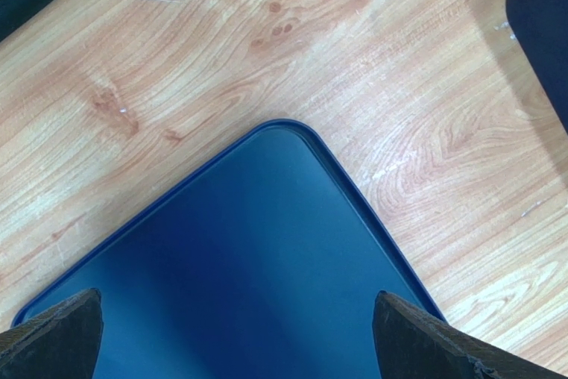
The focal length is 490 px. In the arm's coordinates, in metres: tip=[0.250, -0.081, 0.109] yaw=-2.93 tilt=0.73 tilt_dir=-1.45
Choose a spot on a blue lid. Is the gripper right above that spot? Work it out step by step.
Blue lid: at (249, 341)
Spot straight below the gripper: (223, 250)
Gap right in the picture ≈ 0.015 m
Gap up in the picture ≈ -0.050 m
Picture right, in the arm's axes = (cos(yaw), sin(yaw)) = (cos(-2.93), sin(-2.93)) = (-0.978, -0.210)
Picture up, in the arm's axes = (-sin(yaw), cos(yaw)) = (0.210, -0.978)
Move = gap right × picture right + gap up × picture up = 0.015 × (-0.978, -0.210) + (-0.050) × (0.210, -0.978) = (-0.025, 0.046) m
Goal = tip + move = (0.250, -0.081) + (-0.025, 0.046) = (0.225, -0.035) m
Length of the move = √((-0.025)² + 0.046²) = 0.052 m
Lined up (within 0.02 m)? 0.052 ≥ 0.02, so no
